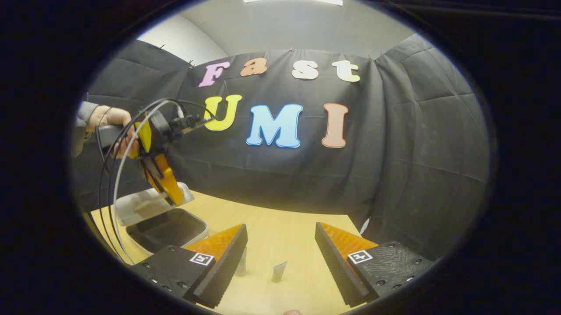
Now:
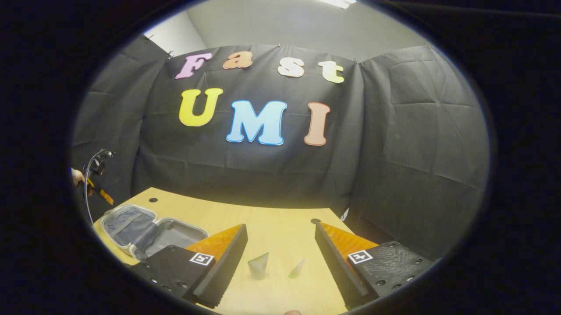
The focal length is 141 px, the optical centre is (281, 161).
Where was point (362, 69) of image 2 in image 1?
[378, 66]
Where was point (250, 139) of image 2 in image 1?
[268, 142]
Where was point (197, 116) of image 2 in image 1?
[219, 121]
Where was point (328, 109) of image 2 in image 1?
[345, 110]
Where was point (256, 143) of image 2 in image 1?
[274, 146]
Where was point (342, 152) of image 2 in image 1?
[363, 154]
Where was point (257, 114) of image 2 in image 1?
[274, 118]
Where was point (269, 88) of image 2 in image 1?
[285, 92]
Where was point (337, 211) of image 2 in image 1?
[357, 218]
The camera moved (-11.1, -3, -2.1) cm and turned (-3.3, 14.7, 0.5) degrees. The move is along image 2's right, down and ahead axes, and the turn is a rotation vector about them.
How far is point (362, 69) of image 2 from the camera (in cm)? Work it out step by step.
Same point in image 1: (378, 66)
Lens distortion: too large to triangulate
Estimated depth ~ 82.5 cm
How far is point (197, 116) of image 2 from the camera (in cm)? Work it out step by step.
Same point in image 1: (219, 121)
Lens distortion: too large to triangulate
Estimated depth ~ 81.0 cm
